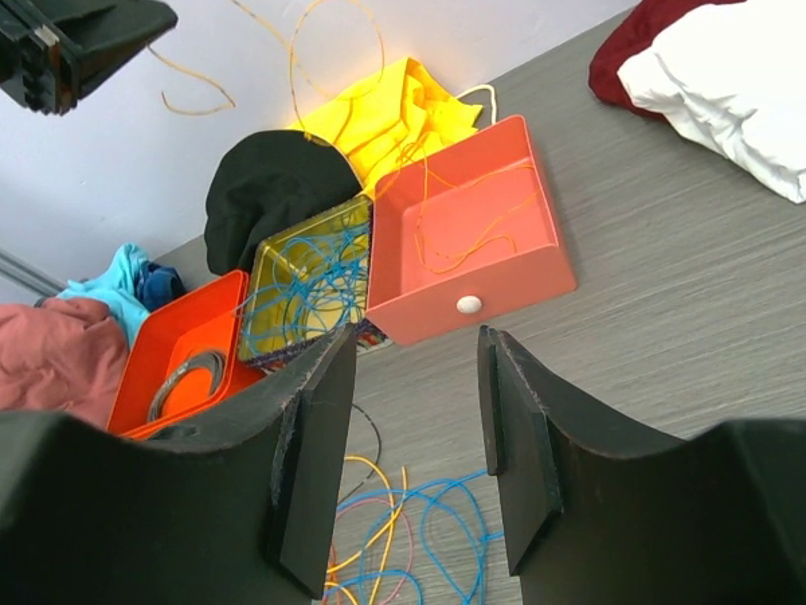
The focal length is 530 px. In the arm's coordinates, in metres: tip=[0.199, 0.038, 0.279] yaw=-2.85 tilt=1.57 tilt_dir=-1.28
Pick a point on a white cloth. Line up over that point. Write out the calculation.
White cloth: at (751, 79)
Where the gripper would land: (637, 549)
Error right in the image ≈ 0.171 m
Error up in the image ≈ 0.275 m
Image right, in the arm's axes = (cos(yaw), sin(yaw)) = (cos(-2.85), sin(-2.85)) = (-0.958, -0.287)
Image up, in the arm's axes = (-sin(yaw), cos(yaw)) = (0.287, -0.958)
Move = error right * image right + error up * image up = 0.171 * (-0.958, -0.287) + 0.275 * (0.287, -0.958) = (-0.085, -0.313) m
Target = tip + move = (0.199, 0.038) + (-0.085, -0.313) = (0.114, -0.275) m
Length of the move = sqrt((-0.085)^2 + (-0.313)^2) = 0.324 m
Already lined up (within 0.02 m)? 0.324 >= 0.02, so no
